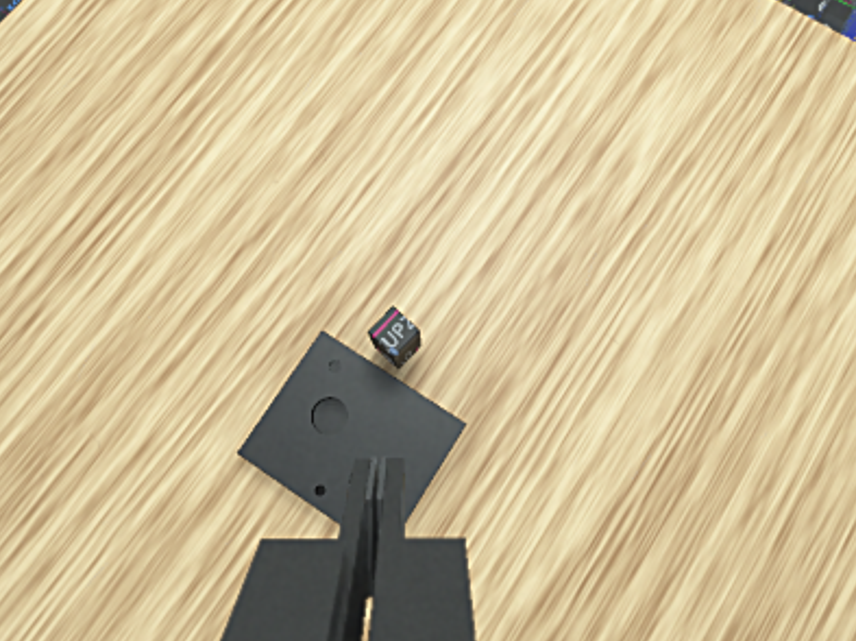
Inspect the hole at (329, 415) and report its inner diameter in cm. 2.2
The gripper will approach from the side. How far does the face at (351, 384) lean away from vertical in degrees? 89
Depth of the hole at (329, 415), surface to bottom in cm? 0.8
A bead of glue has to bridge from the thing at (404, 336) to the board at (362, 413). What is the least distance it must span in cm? 0.5
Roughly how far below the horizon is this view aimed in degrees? 78
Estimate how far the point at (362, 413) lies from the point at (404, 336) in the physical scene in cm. 6.0
